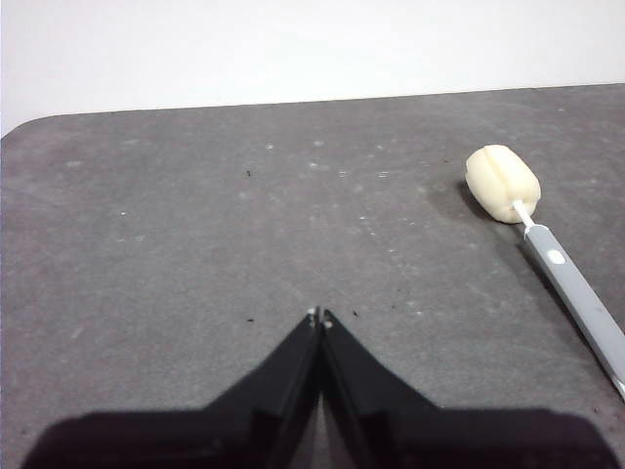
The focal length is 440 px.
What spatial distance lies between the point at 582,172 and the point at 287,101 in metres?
0.452

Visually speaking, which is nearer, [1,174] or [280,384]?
[280,384]

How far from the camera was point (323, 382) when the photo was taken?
11.2 cm

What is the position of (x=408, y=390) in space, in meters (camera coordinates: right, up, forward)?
(0.017, -0.030, 0.086)

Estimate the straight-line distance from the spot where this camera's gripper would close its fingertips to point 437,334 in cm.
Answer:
17.9

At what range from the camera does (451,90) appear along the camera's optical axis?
771 mm

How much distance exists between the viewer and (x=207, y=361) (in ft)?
0.898

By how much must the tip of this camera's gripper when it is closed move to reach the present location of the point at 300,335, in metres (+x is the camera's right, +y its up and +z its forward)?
(-0.005, 0.002, -0.021)

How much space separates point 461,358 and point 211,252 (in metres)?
0.213

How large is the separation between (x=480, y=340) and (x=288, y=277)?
0.475ft

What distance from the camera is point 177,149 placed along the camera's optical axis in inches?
22.49

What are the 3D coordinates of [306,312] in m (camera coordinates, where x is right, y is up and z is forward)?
(-0.010, -0.054, 0.310)

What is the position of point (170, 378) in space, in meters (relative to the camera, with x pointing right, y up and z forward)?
(-0.088, -0.085, 0.263)

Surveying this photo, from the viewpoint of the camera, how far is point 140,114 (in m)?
0.696

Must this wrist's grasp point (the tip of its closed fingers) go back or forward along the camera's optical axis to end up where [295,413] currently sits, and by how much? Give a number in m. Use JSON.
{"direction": "back", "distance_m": 0.045}

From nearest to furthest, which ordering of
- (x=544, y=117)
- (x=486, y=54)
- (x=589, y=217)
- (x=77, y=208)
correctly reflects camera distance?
1. (x=589, y=217)
2. (x=77, y=208)
3. (x=544, y=117)
4. (x=486, y=54)

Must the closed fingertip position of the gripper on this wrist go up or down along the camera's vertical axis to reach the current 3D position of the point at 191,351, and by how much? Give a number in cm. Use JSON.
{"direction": "down", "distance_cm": 4.7}

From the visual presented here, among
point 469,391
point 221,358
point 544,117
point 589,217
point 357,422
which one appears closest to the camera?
point 357,422

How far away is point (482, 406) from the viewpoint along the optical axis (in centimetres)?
24.3

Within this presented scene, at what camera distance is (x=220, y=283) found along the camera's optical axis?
33.8 cm

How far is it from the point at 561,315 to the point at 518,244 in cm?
8.7

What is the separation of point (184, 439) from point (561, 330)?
29.7 cm

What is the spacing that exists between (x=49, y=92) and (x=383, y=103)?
52.2 centimetres

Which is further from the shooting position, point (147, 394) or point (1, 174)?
point (1, 174)

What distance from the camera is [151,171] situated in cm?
51.3

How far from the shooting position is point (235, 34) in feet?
2.227

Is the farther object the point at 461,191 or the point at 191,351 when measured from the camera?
the point at 461,191
